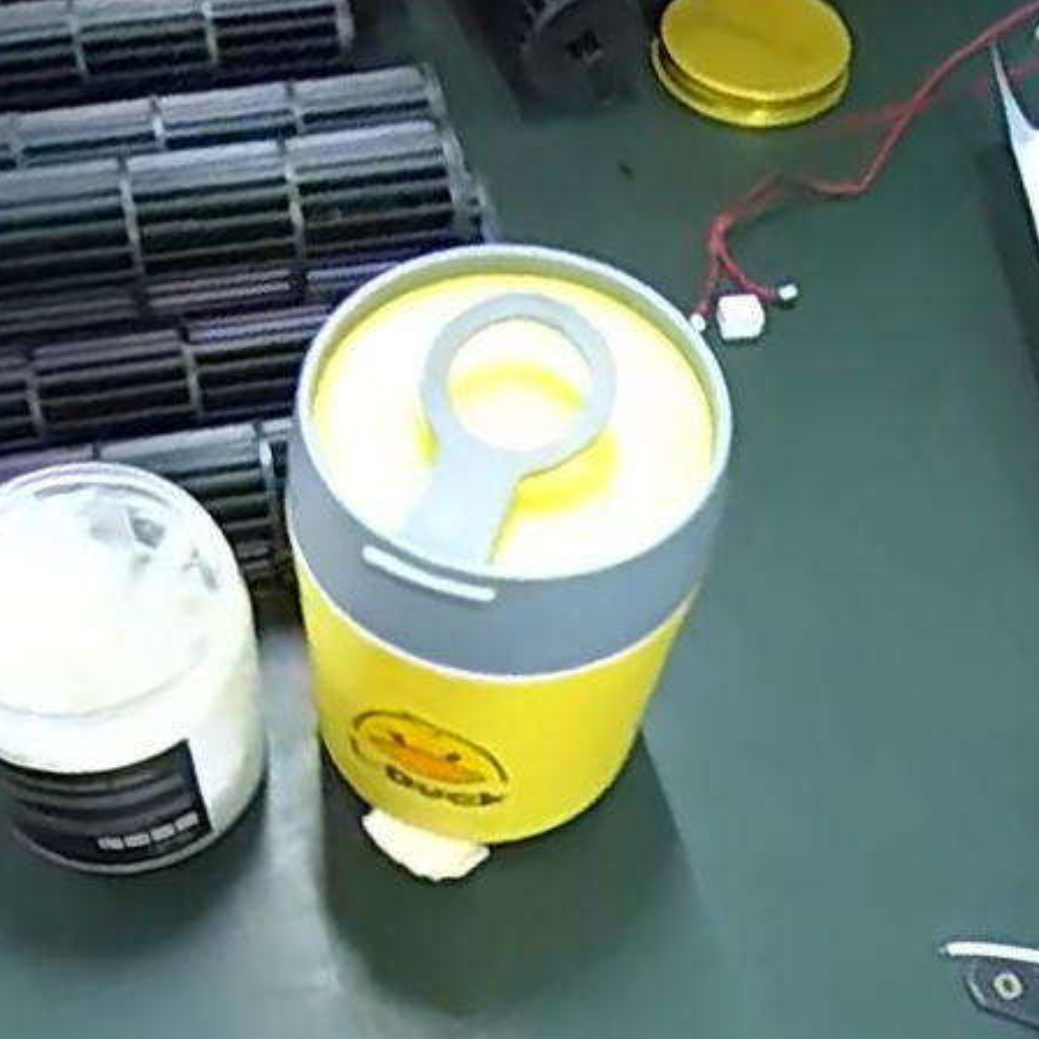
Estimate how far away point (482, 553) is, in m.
0.30
